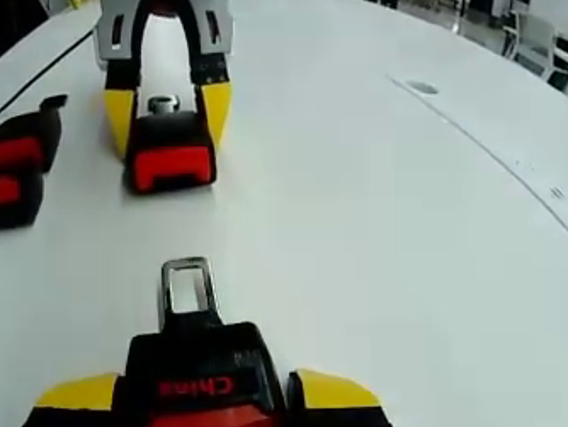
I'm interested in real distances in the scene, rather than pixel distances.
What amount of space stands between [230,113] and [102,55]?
129 mm

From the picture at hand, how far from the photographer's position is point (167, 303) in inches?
5.54

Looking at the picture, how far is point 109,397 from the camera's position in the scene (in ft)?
0.26

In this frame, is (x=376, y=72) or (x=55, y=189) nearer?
(x=55, y=189)

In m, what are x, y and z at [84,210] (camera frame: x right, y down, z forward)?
(-0.118, -0.003, 0.192)

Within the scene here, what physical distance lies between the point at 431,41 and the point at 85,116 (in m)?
0.75

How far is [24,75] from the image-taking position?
1.279 feet

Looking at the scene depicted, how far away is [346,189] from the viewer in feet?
0.78

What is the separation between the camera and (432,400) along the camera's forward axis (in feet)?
0.43

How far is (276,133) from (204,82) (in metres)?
0.08

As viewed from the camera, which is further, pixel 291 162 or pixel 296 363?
pixel 291 162

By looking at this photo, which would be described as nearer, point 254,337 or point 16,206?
point 254,337

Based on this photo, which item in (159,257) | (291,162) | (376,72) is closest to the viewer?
(159,257)

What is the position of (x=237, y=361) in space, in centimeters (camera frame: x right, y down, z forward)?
(-1.3, 4.8, 10.9)

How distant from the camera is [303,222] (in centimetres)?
20.8

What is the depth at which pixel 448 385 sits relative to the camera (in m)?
0.14

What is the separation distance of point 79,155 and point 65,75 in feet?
0.78

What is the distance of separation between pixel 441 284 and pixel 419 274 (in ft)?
0.05

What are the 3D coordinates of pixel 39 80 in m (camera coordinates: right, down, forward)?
(-0.309, -0.182, 0.371)

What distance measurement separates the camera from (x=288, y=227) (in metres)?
0.20

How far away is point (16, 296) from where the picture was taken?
136 mm

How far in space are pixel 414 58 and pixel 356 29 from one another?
17.9 cm

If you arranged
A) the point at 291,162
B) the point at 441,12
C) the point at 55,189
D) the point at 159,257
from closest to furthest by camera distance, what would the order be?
1. the point at 159,257
2. the point at 55,189
3. the point at 291,162
4. the point at 441,12
